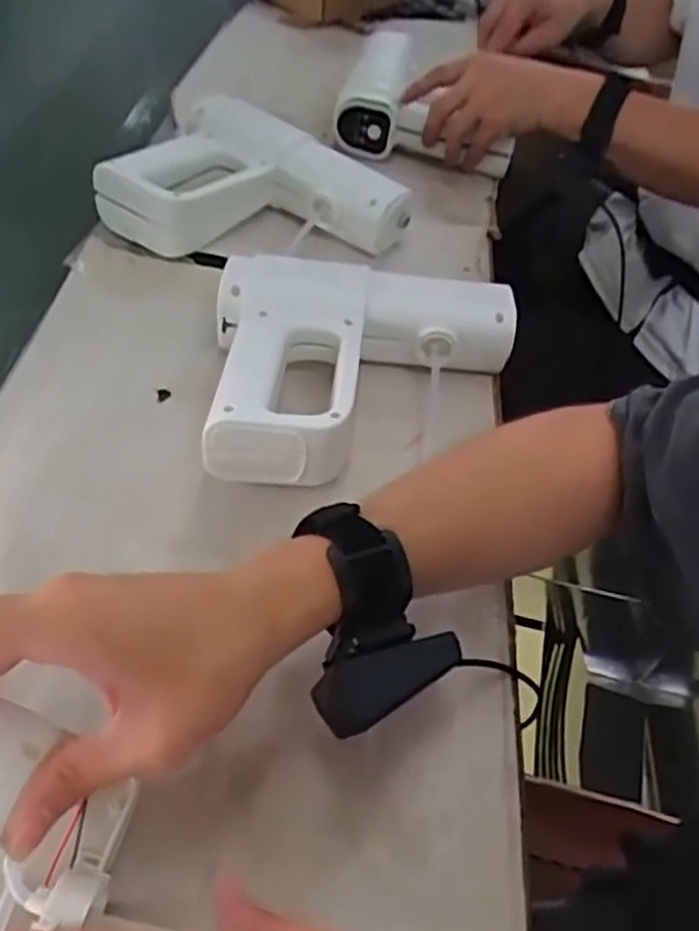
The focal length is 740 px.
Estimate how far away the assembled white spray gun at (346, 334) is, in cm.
49.7
